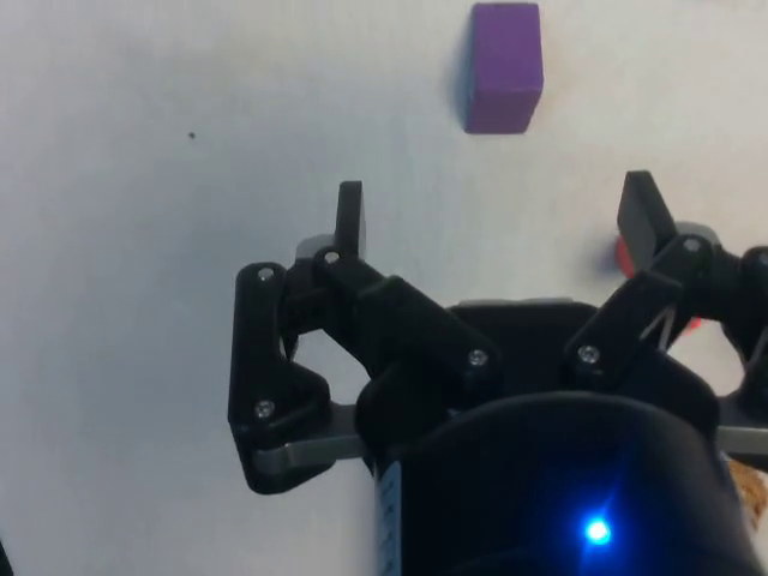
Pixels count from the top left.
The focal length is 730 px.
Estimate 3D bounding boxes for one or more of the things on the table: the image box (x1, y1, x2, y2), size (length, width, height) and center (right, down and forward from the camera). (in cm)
purple block: [466, 4, 544, 134], [5.7, 2.8, 3.7], [5.1, -9.2, 32.2] cm

